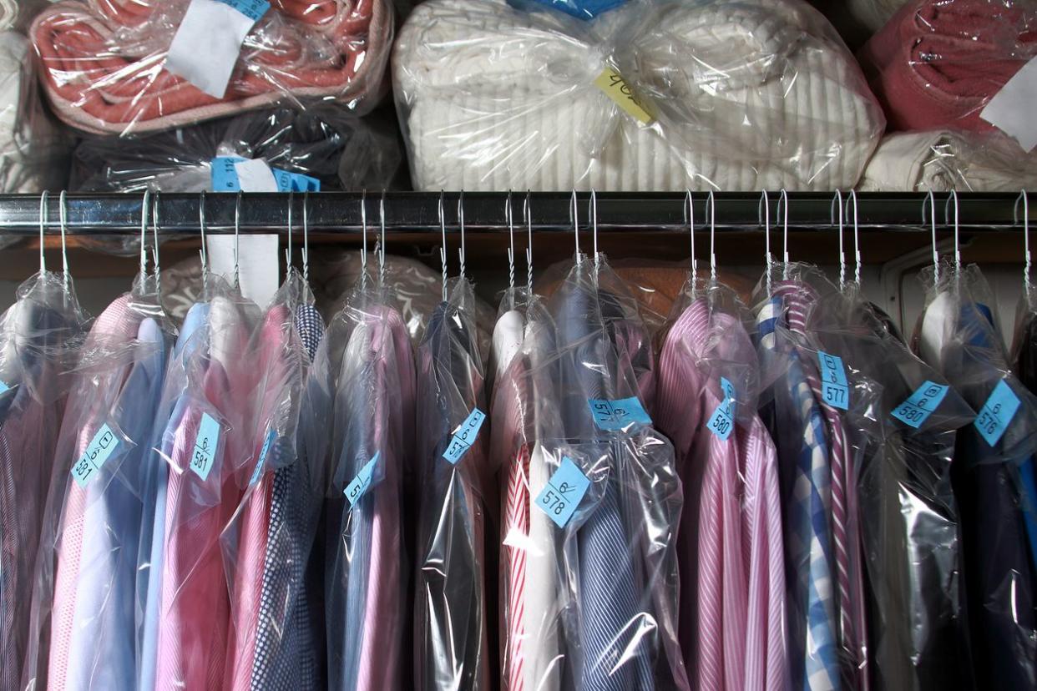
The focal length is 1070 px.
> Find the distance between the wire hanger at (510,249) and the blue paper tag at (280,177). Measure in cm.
approx 35.8 cm
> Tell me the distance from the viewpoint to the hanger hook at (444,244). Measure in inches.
Roughly 46.2 in.
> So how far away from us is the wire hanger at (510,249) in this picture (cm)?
Depth: 114.8 cm.
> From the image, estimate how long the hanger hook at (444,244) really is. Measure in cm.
I'd say 12.2 cm.
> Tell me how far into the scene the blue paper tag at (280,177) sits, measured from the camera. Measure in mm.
The camera is 1331 mm from the blue paper tag at (280,177).
